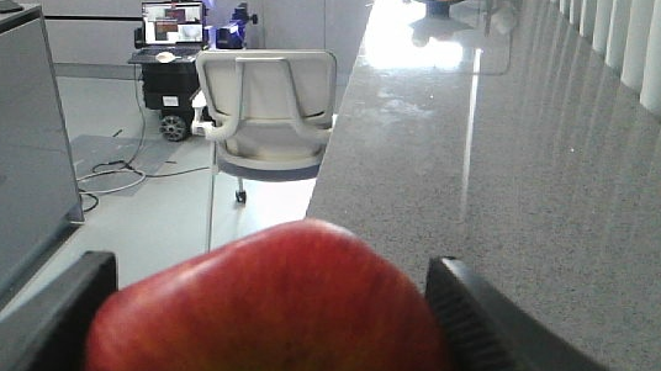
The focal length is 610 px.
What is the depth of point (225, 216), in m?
2.635
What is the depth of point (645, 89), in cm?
133.1
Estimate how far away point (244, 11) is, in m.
3.689
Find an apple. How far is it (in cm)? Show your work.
Position in the image: (283, 344)
Edge pixels: (88, 340), (444, 340)
Span in pixels = 444 − 88 = 356 px
True span ≈ 5.6 cm
Depth = focal length × true span / span in pixels = 610 × 5.6 / 356 = 9.6 cm
